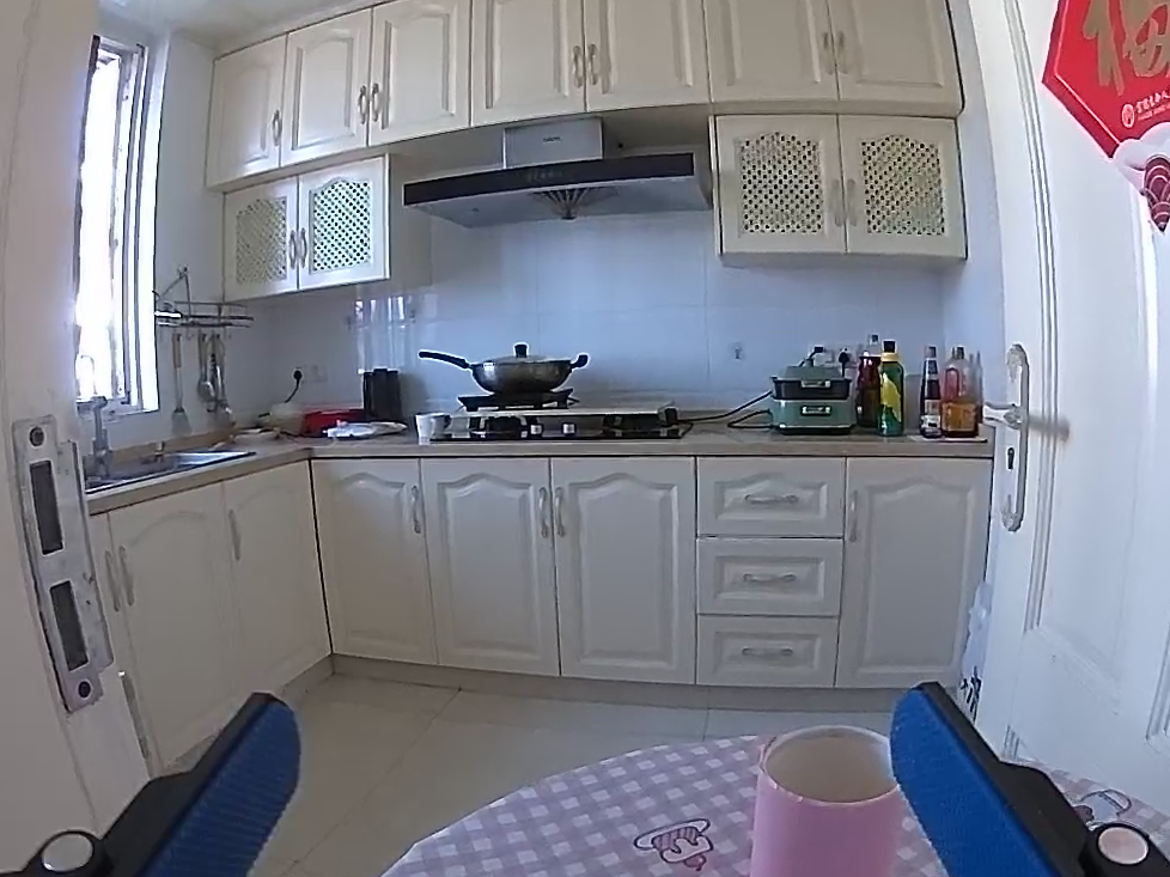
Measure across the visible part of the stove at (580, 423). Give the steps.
Actual size: about 71.1 cm
Endpoints: (451, 425), (683, 422)
Size in pixels = sqrt((683 - 451)^2 + (425 - 422)^2) = 232 px
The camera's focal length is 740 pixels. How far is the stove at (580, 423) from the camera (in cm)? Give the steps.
Distance = focal length * actual size / size in pixels = 740 * 71.1 / 232 = 226.8 cm
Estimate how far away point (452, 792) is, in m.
1.647
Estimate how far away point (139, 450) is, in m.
2.064
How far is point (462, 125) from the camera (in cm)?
206.2
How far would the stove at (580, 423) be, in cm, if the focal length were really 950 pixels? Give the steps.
Distance = focal length * actual size / size in pixels = 950 * 71.1 / 232 = 291.1 cm
